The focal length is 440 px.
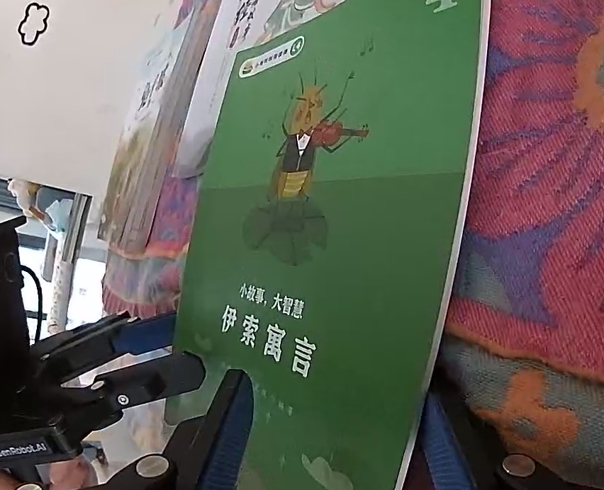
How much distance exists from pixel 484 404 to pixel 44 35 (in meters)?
1.830

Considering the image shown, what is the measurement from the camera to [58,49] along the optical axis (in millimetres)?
1373

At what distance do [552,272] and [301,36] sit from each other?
6.23 inches

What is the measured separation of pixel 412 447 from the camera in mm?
106

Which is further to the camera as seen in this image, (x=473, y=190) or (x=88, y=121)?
(x=88, y=121)

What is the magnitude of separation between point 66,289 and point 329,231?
73.32 inches

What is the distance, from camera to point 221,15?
321 millimetres

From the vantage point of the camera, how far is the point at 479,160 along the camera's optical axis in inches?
4.37

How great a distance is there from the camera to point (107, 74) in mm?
1494

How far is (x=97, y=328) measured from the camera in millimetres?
247

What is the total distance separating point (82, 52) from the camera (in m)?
1.423

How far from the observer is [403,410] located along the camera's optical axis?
10.8cm

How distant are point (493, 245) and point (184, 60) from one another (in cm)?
31.9

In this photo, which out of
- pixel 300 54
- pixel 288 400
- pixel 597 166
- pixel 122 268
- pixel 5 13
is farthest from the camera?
pixel 5 13

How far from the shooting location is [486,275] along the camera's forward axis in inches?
4.01

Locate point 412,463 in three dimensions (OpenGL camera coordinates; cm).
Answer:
(3.0, -6.1, -10.7)

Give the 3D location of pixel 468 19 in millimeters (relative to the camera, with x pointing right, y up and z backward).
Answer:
(50, 71, -115)

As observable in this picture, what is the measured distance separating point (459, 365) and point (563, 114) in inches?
2.75

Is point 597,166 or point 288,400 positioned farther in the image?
point 288,400

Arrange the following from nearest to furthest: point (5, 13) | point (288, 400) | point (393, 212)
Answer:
point (393, 212) < point (288, 400) < point (5, 13)

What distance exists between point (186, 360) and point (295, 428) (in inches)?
2.62

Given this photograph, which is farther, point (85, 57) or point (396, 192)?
point (85, 57)

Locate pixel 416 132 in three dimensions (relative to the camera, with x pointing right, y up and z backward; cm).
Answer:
(3.4, 3.4, -12.4)
